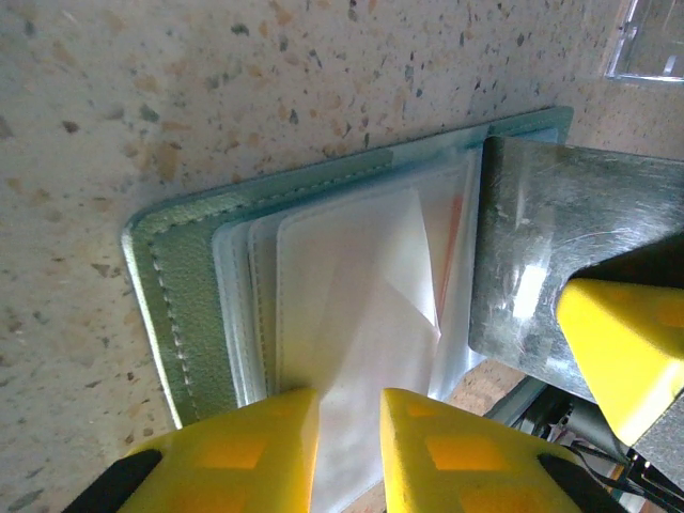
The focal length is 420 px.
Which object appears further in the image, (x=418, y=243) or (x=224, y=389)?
(x=418, y=243)

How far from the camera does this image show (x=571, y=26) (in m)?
0.139

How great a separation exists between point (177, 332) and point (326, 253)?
1.23 inches

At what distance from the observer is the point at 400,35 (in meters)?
0.087

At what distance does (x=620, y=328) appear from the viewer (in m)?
0.096

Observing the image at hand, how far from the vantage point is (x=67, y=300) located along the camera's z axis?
6.0 cm

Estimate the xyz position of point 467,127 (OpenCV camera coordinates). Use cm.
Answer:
(3.6, -3.6, 11.7)

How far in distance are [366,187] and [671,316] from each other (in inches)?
2.96

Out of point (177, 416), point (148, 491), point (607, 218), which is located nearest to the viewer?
point (148, 491)

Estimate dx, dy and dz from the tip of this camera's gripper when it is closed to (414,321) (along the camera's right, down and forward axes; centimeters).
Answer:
(1.8, -1.7, 2.0)

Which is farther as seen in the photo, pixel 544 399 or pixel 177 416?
pixel 544 399

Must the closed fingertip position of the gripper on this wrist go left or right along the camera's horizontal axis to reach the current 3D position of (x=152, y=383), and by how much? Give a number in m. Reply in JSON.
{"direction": "left", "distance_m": 0.036}

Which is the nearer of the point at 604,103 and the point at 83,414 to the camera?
the point at 83,414

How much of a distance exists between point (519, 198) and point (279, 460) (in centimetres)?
9.2

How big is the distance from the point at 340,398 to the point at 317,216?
0.154 ft

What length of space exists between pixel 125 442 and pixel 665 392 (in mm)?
110

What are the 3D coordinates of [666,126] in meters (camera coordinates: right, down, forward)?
(0.238, -0.095, 0.302)

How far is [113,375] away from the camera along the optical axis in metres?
0.070

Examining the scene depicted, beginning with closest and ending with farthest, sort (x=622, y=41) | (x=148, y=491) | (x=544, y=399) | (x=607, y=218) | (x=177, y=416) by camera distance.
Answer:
(x=148, y=491)
(x=177, y=416)
(x=607, y=218)
(x=622, y=41)
(x=544, y=399)

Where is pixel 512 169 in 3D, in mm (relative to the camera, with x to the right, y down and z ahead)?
(47, -24, 113)

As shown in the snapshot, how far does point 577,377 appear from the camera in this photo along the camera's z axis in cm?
12.4

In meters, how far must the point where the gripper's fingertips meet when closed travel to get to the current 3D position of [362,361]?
0.013

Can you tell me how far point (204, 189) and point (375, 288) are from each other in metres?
0.045

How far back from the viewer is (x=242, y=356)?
0.082 meters

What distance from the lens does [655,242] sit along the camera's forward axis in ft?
0.316

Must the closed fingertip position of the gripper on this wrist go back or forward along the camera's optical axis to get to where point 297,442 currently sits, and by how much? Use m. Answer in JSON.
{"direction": "back", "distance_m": 0.026}

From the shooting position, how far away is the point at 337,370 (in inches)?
3.81
